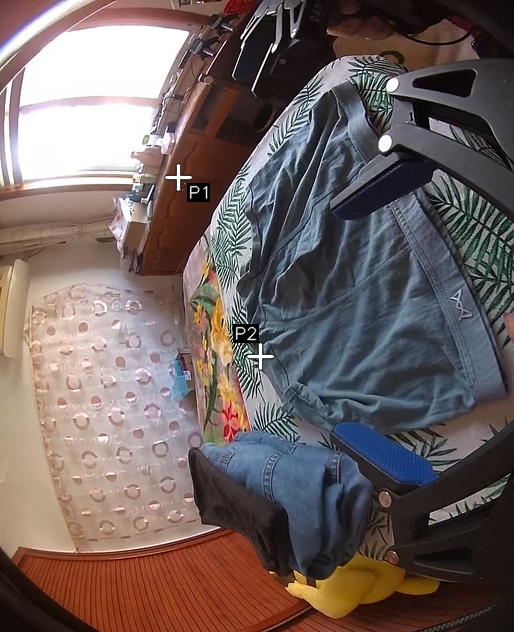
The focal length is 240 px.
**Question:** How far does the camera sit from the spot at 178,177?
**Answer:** 123.1 centimetres.

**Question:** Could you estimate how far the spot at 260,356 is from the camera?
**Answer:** 37.2 centimetres.

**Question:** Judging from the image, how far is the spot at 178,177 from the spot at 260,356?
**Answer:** 137.1 centimetres.

